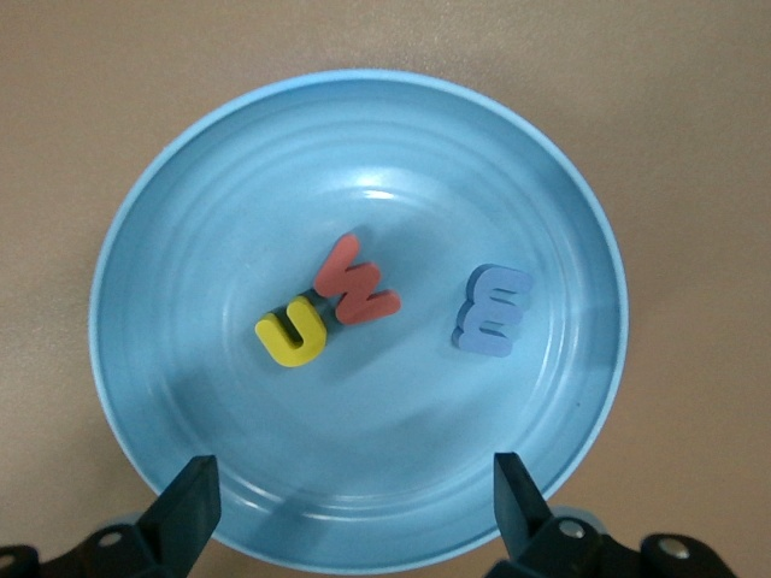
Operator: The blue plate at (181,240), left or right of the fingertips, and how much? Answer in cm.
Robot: 6.5 cm left
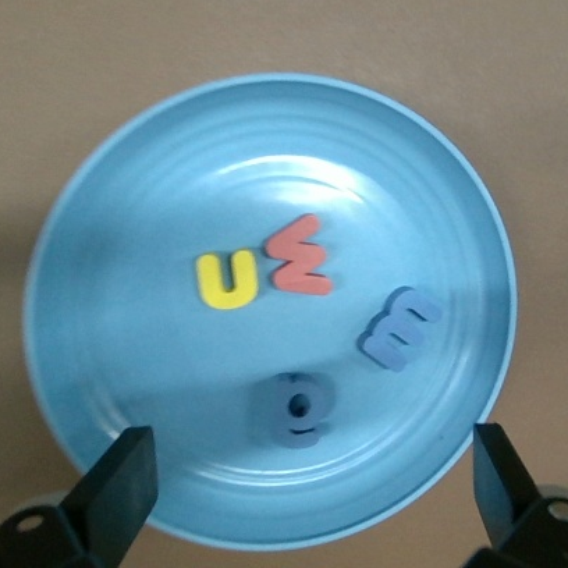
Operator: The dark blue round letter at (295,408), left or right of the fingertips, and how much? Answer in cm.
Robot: 1.3 cm left
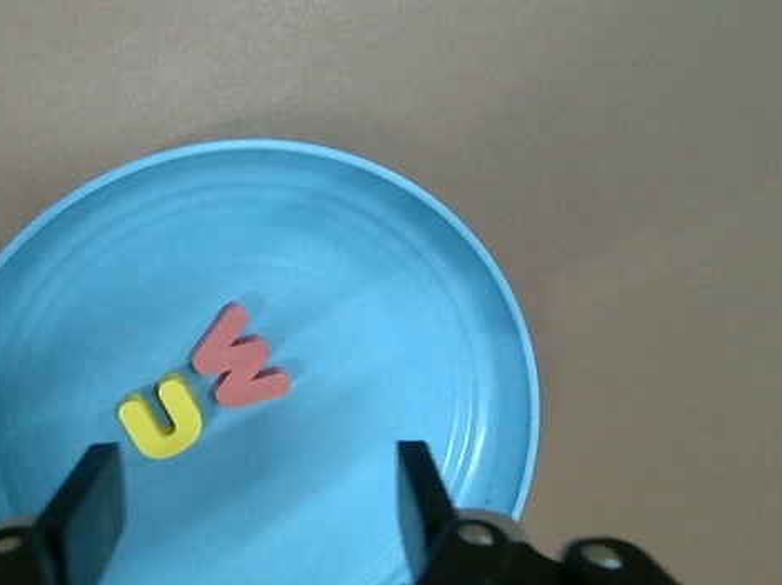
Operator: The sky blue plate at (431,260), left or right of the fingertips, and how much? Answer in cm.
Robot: 5.5 cm right
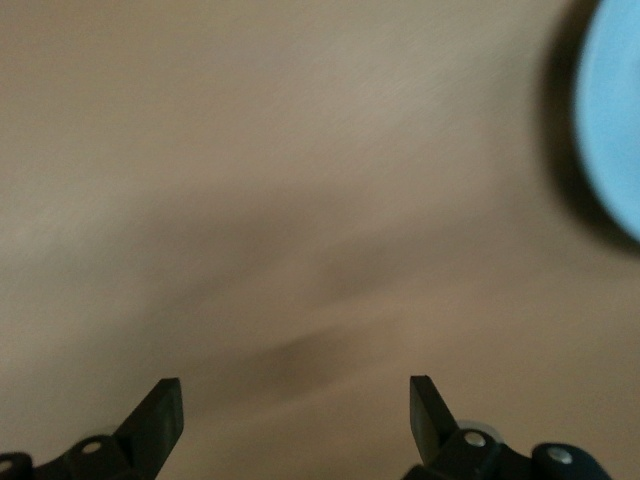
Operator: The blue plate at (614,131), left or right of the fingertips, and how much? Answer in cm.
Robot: 17.7 cm right
